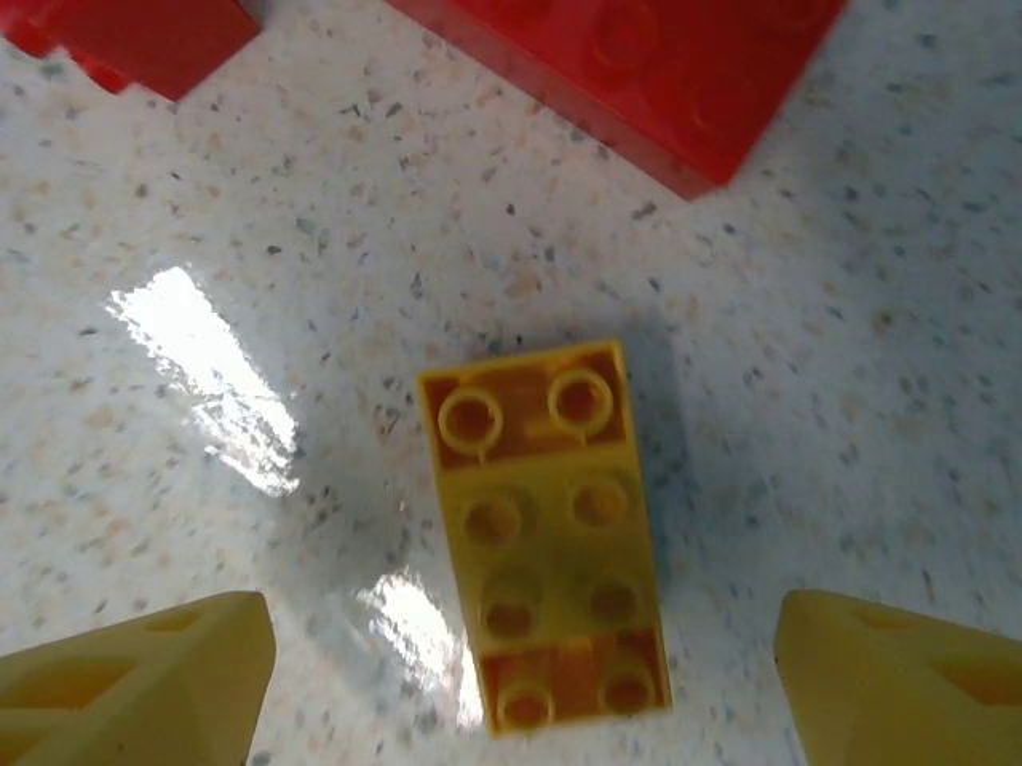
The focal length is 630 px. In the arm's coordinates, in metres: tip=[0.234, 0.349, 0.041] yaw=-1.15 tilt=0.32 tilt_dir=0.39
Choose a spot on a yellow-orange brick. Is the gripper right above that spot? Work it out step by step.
Yellow-orange brick: at (543, 535)
Where the gripper would land: (522, 607)
Gap right in the picture ≈ 0.003 m
Gap up in the picture ≈ 0.012 m
Picture right, in the arm's axes = (cos(yaw), sin(yaw)) = (cos(-1.15), sin(-1.15)) = (0.408, -0.913)
Picture up, in the arm's axes = (-sin(yaw), cos(yaw)) = (0.913, 0.408)
Move = gap right × picture right + gap up × picture up = 0.003 × (0.408, -0.913) + 0.012 × (0.913, 0.408) = (0.012, 0.002) m
New position = tip + move = (0.234, 0.349) + (0.012, 0.002) = (0.246, 0.351) m
Distance to move = √(0.012² + 0.002²) = 0.012 m
Lined up (within 0.02 m)? 0.012 < 0.02, so yes
